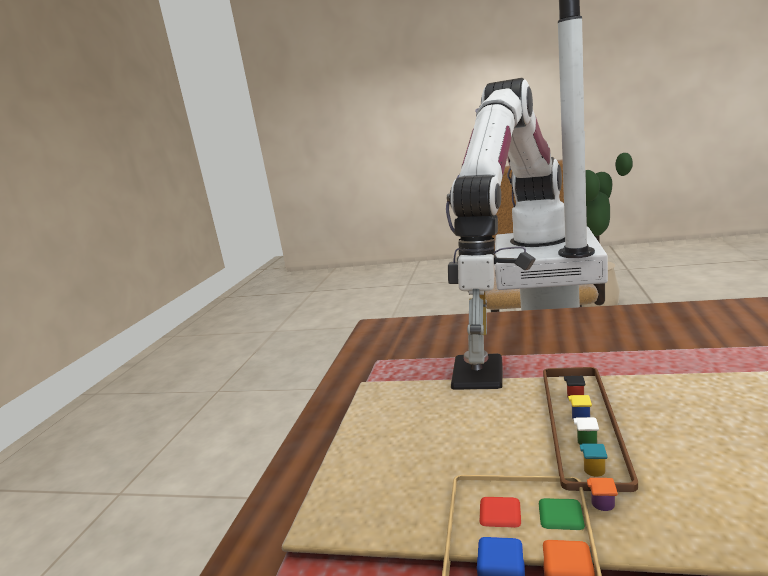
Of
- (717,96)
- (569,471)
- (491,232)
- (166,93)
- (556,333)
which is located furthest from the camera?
(166,93)

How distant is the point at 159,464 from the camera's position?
7.456ft

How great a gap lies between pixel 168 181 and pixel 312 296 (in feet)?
5.890

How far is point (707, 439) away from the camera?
702mm

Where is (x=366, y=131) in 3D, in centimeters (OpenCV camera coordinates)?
(-14.8, -132.8, 443.8)

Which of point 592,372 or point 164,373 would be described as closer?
point 592,372

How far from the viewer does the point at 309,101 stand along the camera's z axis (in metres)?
4.450

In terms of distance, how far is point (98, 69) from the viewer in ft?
13.080

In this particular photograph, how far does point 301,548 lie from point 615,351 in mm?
725

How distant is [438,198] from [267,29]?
198.7 centimetres

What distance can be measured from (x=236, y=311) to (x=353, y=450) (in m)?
3.504

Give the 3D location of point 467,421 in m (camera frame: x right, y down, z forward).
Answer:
(0.131, 0.210, 0.821)

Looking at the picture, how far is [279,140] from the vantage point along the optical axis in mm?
4617

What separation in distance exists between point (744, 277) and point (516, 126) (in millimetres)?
2974

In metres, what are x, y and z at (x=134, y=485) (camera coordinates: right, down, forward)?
(-1.028, 0.814, 2.155)

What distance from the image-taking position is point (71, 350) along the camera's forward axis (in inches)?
140.52

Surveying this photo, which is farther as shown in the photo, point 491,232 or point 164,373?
point 164,373

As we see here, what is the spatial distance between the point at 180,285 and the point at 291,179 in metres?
1.407

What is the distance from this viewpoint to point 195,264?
504.3 cm

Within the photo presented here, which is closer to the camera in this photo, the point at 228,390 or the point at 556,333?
the point at 556,333

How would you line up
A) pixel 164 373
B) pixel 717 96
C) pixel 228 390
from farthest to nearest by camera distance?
pixel 717 96 > pixel 164 373 > pixel 228 390

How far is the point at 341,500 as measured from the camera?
2.267ft

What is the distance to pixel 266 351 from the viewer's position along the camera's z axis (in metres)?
3.277
